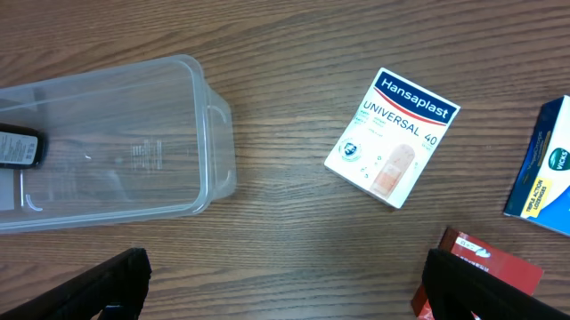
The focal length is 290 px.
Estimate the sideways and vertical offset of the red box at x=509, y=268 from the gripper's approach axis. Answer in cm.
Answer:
Right: 18.9 centimeters, then down: 11.1 centimeters.
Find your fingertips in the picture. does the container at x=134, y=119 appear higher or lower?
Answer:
Higher.
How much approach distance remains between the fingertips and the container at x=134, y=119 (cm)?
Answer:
27.1 centimeters.
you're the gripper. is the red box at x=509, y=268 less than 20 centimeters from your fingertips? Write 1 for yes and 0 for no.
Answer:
0
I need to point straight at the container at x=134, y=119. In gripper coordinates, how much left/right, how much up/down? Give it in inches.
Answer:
Left: 7.3 inches, then down: 1.3 inches.
